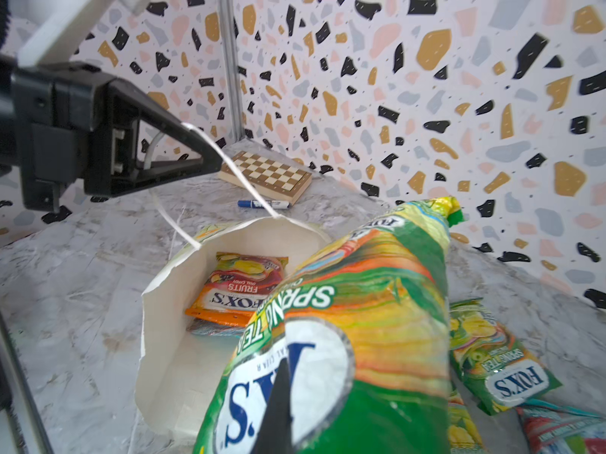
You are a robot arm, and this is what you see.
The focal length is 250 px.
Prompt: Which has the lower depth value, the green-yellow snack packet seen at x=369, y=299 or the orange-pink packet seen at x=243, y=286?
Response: The green-yellow snack packet.

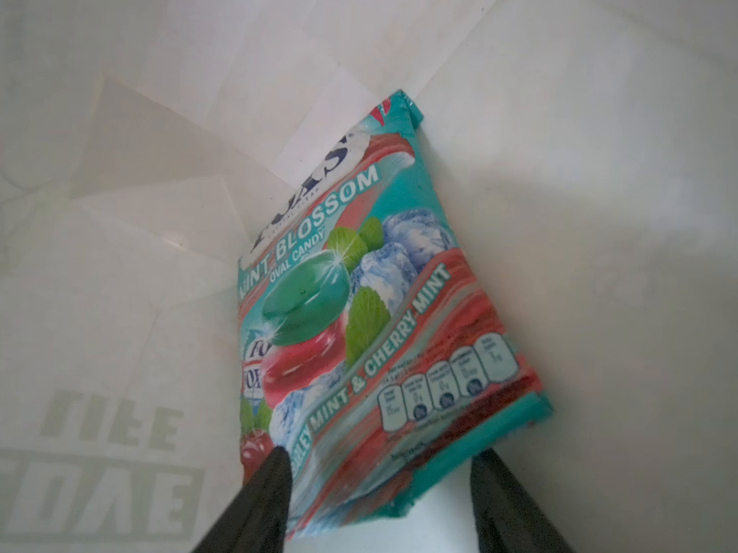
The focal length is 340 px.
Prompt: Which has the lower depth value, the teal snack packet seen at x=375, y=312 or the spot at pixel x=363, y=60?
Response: The teal snack packet seen at x=375, y=312.

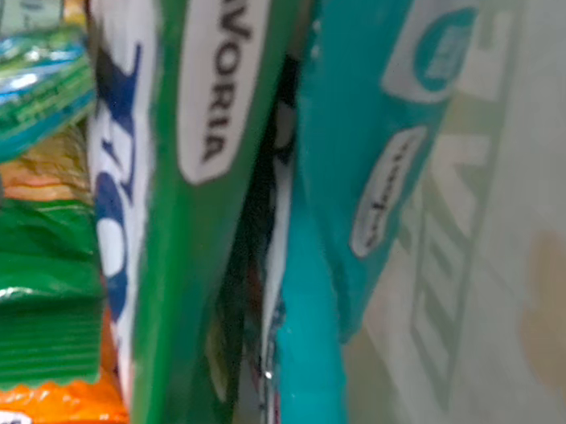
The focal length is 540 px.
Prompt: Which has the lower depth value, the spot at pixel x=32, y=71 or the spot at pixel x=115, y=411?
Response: The spot at pixel x=32, y=71.

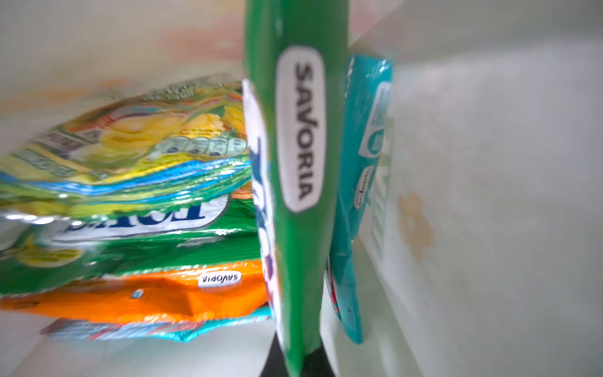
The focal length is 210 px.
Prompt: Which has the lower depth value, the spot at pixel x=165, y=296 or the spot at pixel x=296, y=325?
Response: The spot at pixel x=296, y=325.

